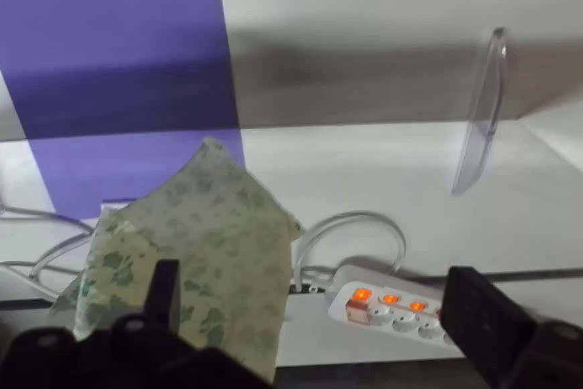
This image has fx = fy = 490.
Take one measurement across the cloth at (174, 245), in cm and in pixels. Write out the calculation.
Real size ≈ 13.6 cm
Edge pixels: (96, 228), (289, 270)
Size in the image = √((289 − 96)² + (270 − 228)²) = 198 px
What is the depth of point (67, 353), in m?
0.104
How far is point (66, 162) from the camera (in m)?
0.622
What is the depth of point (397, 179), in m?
0.633
